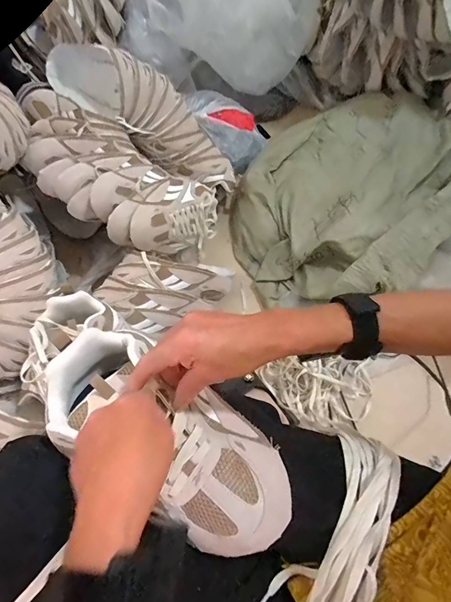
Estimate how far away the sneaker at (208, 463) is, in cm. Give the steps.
Opposite edges: (51, 360), (285, 527)
Real size parallel to the image plane ~ 26.5 cm
Apparent size = sqrt((285 - 51)**2 + (527 - 360)**2) = 287 px
Focal length ~ 330 px
Distance from the camera = focal length * real size / apparent size = 330 * 26.5 / 287 = 30.5 cm
